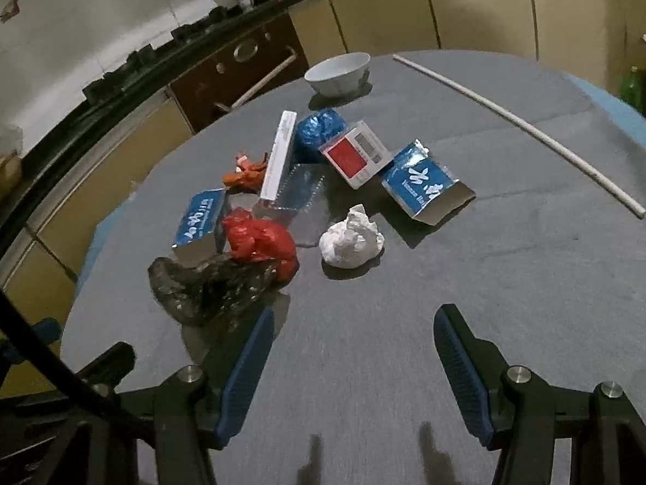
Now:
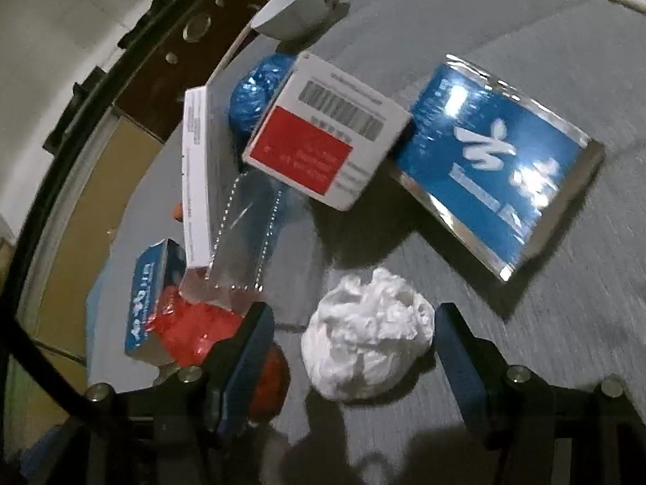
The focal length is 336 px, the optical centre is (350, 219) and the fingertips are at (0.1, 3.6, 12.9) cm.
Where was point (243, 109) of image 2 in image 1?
[307, 132]
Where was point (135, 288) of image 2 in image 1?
[191, 211]
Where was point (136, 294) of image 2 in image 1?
[192, 214]
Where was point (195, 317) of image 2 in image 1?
[259, 221]
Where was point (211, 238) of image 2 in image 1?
[278, 188]
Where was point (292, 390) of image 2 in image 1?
[298, 274]
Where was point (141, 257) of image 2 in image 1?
[197, 195]
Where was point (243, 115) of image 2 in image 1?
[306, 135]
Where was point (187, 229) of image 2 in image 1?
[266, 180]
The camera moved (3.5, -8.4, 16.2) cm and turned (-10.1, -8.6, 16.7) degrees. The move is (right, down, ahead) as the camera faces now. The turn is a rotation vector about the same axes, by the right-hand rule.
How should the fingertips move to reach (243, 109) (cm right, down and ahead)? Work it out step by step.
Same point in image 1: (307, 132)
Lens distortion: small
Without the rotation = (307, 132) rotated by (10.1, 8.6, -16.7) degrees = (323, 77)
Shift in x = 323 − 243 = 80 px
Pixels from centre = 323 − 350 = -27 px
Depth = (focal length × move right − pixels from centre × move ahead) / shift = (336 × 3.5 − (-27) × 16.2) / 80 = (1176 − (-437.4)) / 80 = 1613.4 / 80 = 20.2 cm
Right of the camera ≈ -6.9 cm
Down from the camera ≈ -7.1 cm
From the fingertips = (right, down, depth) − fingertips = (-6.9, -7.1, 20.2) − (0.1, 3.6, 12.9) = (-7.0, -10.7, 7.3) cm
Between the fingers? no
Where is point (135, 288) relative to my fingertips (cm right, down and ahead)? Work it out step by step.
Same point in image 1: (191, 211)
Lens distortion: too large to triangulate
Depth by eye ≈ 22.4 cm
Right of the camera ≈ -17.1 cm
Down from the camera ≈ 5.4 cm
From the fingertips = (right, down, depth) − fingertips = (-17.1, 5.4, 22.4) − (0.1, 3.6, 12.9) = (-17.2, 1.8, 9.5) cm
Between the fingers? no
